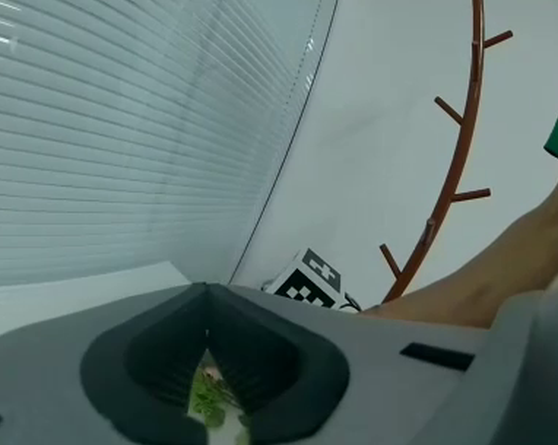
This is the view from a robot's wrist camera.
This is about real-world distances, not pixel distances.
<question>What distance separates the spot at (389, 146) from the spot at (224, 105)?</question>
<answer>Approx. 21.6 inches</answer>
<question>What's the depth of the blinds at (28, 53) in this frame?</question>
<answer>Approx. 3.7 inches</answer>
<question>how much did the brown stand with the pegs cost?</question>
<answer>can't tell from the photo</answer>
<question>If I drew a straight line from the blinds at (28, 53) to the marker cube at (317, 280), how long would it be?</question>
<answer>Approx. 16.6 inches</answer>
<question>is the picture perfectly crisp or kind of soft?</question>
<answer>kind of soft and a bit blurry</answer>
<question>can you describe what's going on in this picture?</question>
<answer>a dark gripper is at the bottom of the view, with something green and leafy visible between its jaws. behind it there are white blinds on the left, a white wall, a brown stand with pegs and a box with black and white patterns. someone's bare arm comes in from the right.</answer>
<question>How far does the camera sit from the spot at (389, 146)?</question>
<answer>Approx. 27.5 inches</answer>
